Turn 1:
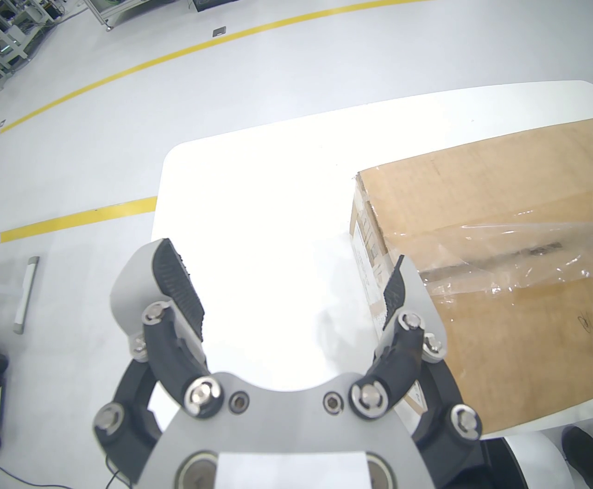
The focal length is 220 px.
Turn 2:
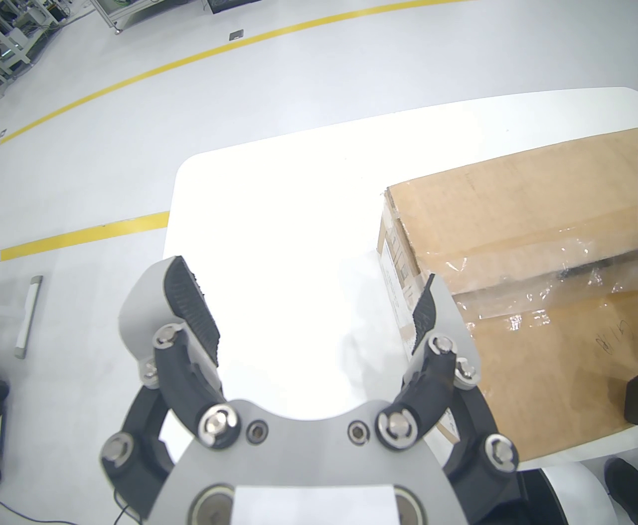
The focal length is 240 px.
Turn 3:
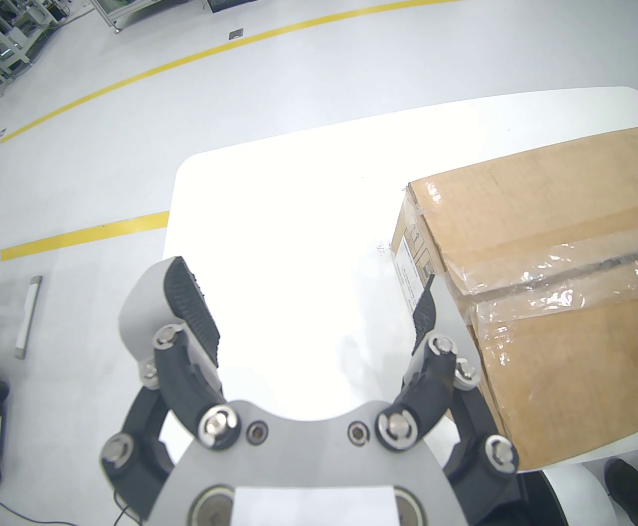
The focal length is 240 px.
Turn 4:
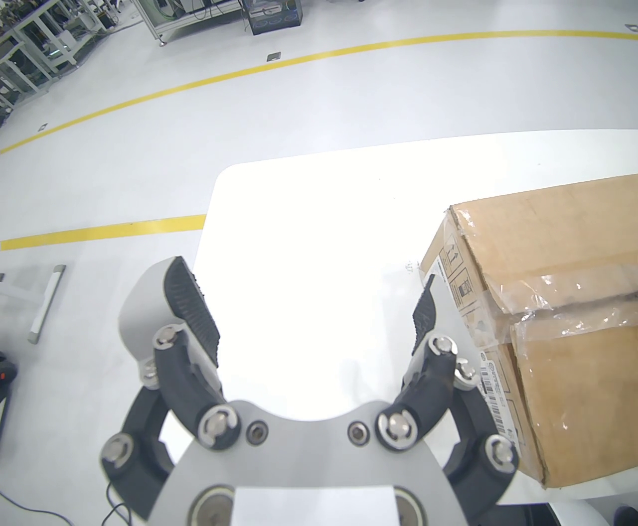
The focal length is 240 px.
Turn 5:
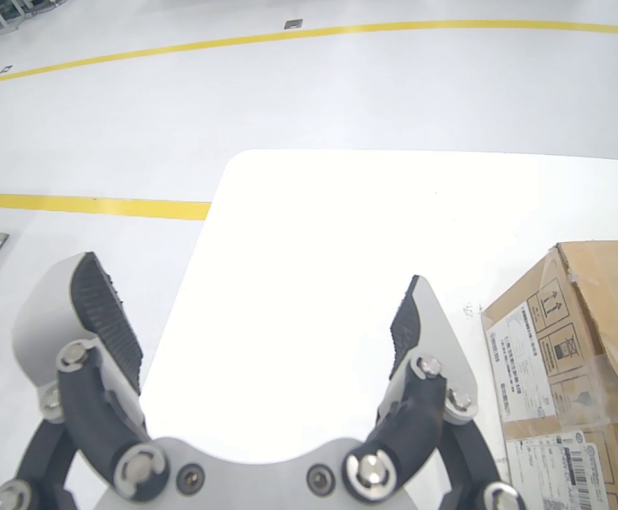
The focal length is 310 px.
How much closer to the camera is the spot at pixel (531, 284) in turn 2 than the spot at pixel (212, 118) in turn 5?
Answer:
1.52 m
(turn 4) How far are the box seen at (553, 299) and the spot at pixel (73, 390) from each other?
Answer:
1.74 m
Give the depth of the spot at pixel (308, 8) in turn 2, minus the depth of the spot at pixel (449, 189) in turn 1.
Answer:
1.60 m
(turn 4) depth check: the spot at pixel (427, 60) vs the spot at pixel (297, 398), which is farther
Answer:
the spot at pixel (427, 60)
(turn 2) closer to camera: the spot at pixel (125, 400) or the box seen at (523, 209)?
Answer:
the box seen at (523, 209)
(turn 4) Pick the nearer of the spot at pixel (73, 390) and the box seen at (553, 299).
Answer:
the box seen at (553, 299)
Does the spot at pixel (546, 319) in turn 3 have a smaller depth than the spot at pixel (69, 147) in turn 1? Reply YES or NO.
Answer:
YES
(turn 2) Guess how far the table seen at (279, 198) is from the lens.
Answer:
0.45 m
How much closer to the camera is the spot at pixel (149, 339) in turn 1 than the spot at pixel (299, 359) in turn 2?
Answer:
0.28 m
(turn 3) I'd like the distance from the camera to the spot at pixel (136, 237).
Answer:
1.31 m
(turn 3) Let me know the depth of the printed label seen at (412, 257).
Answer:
0.27 m
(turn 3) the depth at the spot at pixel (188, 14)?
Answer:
2.11 m
